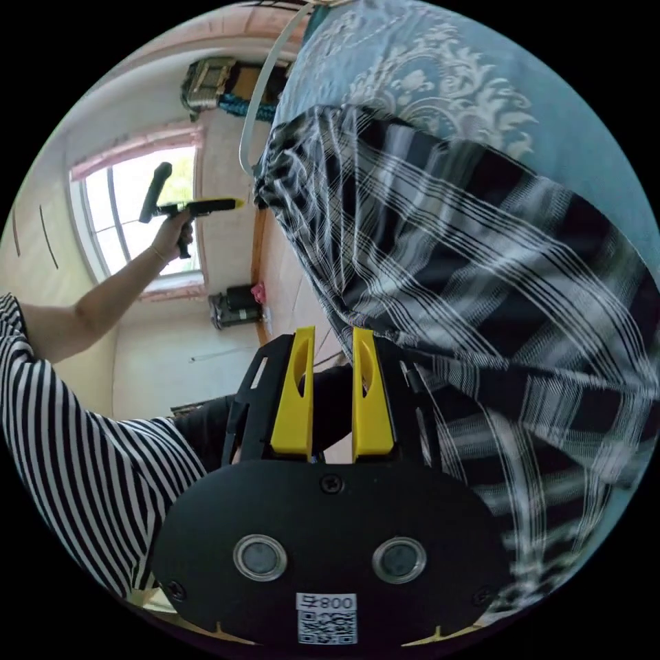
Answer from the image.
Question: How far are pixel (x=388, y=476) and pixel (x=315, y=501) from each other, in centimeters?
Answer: 2.1 cm

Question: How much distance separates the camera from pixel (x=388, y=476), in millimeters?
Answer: 45 mm

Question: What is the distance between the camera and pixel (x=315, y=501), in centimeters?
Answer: 4.0 cm

